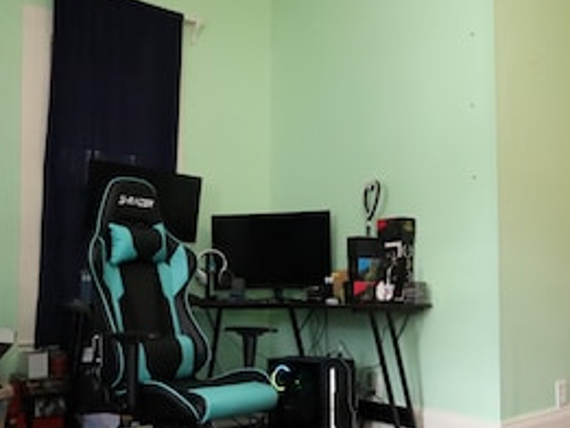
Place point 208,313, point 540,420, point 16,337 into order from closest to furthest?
point 540,420, point 16,337, point 208,313

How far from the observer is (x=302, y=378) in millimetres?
2976

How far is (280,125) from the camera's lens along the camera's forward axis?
4.12m

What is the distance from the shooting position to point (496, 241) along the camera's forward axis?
2649 mm

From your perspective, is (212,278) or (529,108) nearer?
(529,108)

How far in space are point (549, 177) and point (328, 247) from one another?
1.23 metres

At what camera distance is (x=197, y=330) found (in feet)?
8.46

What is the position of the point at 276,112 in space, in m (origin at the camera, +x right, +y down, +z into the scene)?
(-0.03, -0.67, 4.18)

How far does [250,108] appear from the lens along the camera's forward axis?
4155 mm

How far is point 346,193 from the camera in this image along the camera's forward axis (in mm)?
3517

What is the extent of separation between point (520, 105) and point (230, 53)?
2.02m

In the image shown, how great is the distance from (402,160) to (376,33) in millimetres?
773

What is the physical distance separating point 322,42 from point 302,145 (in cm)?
64

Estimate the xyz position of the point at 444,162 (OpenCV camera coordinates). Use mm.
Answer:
(807, -248, 2944)

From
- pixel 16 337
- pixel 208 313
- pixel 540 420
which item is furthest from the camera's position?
pixel 208 313

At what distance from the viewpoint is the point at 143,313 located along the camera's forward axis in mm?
2517

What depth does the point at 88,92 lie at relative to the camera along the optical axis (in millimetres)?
3505

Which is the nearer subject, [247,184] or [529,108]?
[529,108]

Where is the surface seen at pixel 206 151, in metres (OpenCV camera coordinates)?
(-0.47, -0.38, 3.92)

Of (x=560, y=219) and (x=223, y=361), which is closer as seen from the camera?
(x=560, y=219)

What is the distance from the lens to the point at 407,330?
301cm

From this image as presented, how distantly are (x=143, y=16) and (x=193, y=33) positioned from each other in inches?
13.5

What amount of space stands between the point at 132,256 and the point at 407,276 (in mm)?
1306
